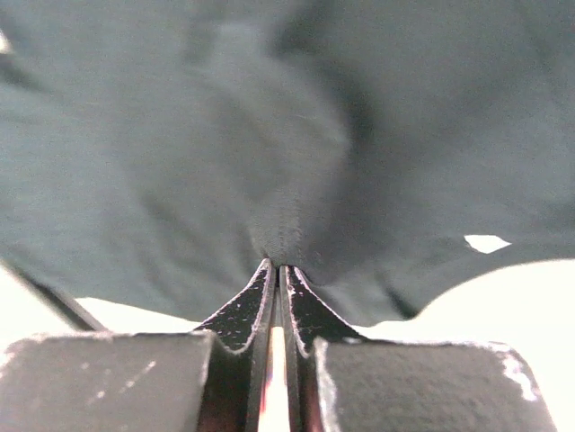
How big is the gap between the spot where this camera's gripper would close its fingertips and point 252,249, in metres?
0.118

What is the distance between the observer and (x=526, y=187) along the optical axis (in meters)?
0.202

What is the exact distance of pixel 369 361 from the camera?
3.3 centimetres

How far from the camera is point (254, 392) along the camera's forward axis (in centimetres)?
5.3

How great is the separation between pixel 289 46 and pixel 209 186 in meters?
0.107

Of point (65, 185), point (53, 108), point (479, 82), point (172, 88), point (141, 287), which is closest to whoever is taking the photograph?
point (479, 82)

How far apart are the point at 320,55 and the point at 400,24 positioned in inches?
1.77

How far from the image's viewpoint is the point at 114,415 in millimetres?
29

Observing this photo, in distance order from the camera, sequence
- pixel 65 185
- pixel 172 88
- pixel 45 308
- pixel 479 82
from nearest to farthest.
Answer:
pixel 479 82, pixel 172 88, pixel 65 185, pixel 45 308

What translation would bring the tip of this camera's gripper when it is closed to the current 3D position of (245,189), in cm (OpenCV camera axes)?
(-2.5, -4.1, 9.7)

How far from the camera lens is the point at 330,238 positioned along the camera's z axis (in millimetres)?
245

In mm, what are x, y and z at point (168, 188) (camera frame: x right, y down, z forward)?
(-88, -22, 259)

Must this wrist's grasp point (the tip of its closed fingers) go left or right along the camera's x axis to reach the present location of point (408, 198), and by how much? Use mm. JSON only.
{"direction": "right", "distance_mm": 80}

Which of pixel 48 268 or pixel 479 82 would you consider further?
pixel 48 268

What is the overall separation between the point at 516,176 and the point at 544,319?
0.111 m

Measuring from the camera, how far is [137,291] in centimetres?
31.5

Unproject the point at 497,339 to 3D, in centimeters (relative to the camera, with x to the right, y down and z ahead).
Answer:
(15.4, 8.8, 25.6)

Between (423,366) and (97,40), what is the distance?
26.9 centimetres

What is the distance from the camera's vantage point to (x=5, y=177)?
29.2cm

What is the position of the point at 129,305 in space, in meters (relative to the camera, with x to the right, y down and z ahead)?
(-0.147, 0.081, 0.326)

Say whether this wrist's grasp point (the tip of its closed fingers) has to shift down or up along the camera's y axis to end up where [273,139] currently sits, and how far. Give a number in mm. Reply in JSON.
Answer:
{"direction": "up", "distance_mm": 71}

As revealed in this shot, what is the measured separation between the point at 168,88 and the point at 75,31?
7.1 centimetres

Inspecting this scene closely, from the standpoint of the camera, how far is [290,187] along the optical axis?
0.778ft

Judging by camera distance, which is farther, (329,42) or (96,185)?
(96,185)

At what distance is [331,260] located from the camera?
251mm

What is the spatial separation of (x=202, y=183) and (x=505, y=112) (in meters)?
0.192

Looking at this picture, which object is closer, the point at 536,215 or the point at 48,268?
the point at 536,215
